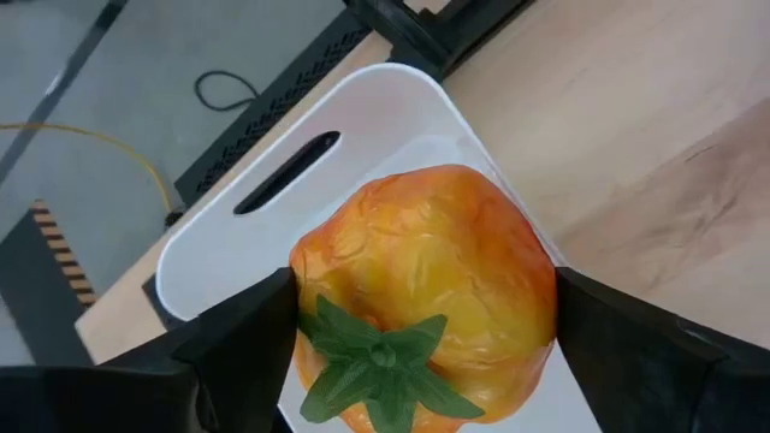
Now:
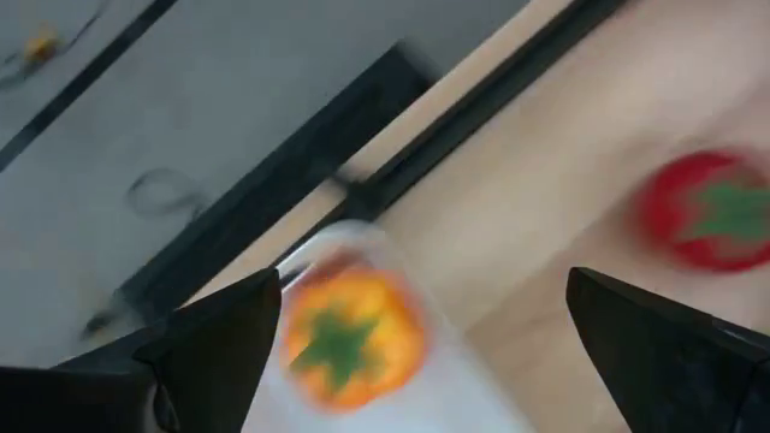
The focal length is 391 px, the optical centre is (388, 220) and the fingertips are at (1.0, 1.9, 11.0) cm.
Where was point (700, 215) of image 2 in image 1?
out of view
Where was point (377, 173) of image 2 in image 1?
[449, 6]
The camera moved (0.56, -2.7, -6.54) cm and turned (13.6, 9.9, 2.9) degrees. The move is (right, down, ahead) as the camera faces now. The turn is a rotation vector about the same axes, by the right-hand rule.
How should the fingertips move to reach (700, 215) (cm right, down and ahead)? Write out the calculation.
Match in image 1: out of view, so can't triangulate
Depth by eye ≈ 18.7 cm
Right of the camera ≈ 15.1 cm
Down from the camera ≈ -0.3 cm
From the fingertips = (right, down, depth) - fingertips = (15.1, -0.3, 18.7) - (1.0, 1.9, 11.0) = (14.1, -2.2, 7.7) cm
Between the fingers? no
